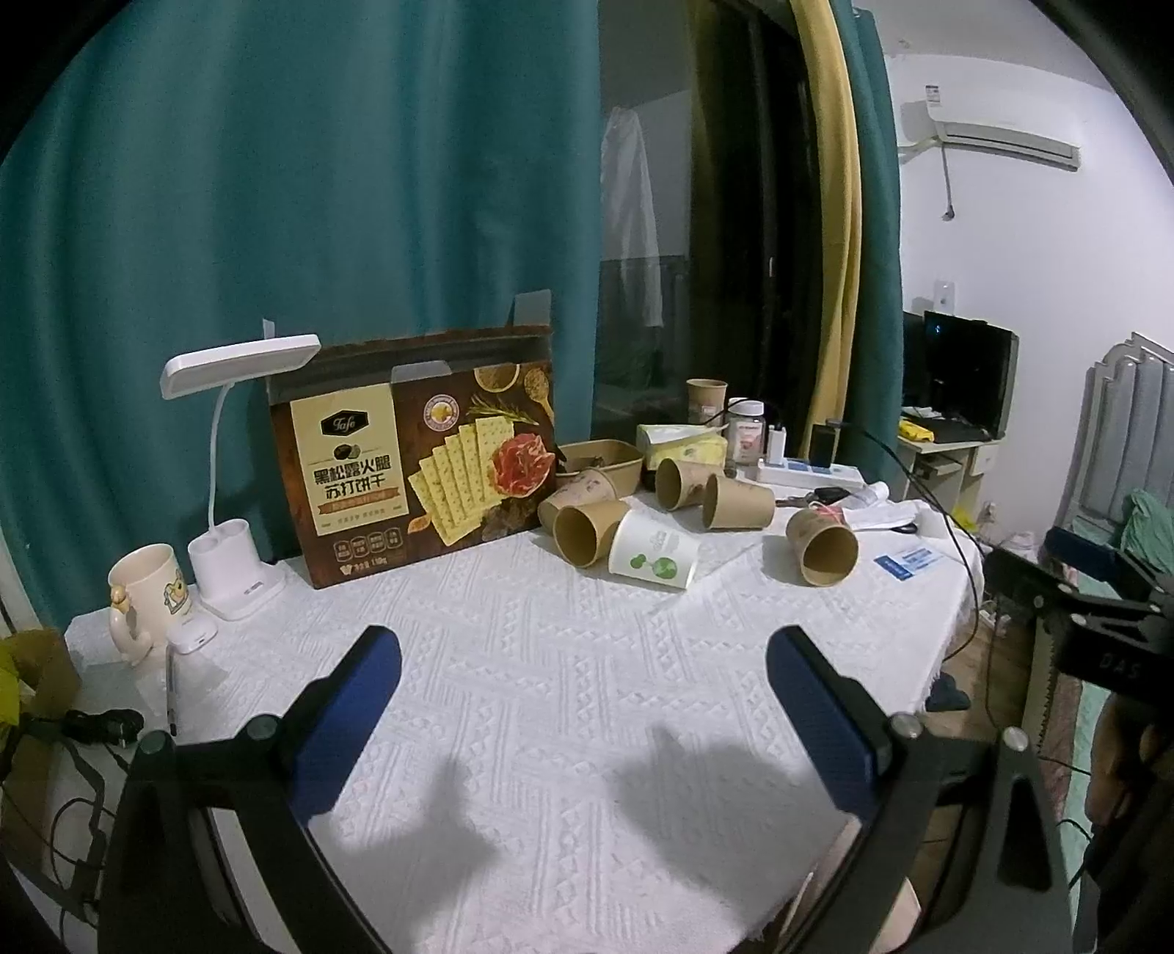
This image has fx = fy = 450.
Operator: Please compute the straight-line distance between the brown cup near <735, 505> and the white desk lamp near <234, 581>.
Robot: Close to 60.7 cm.
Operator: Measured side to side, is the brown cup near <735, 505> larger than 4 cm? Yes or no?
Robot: yes
